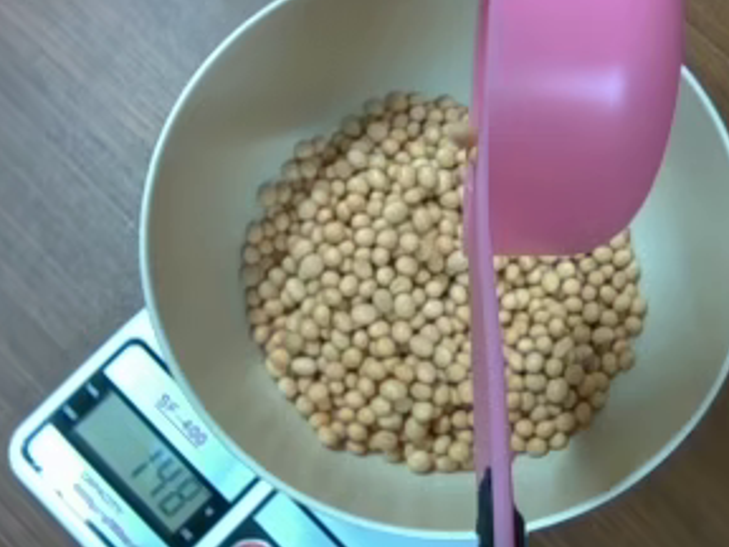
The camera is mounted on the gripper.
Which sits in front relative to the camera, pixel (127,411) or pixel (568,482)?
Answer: pixel (568,482)
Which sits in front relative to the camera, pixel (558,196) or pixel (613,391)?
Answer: pixel (558,196)
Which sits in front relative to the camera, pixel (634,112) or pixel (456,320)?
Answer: pixel (634,112)
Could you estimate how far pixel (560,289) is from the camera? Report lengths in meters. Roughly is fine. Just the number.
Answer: 0.27
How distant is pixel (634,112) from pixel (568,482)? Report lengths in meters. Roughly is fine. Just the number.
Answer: 0.15
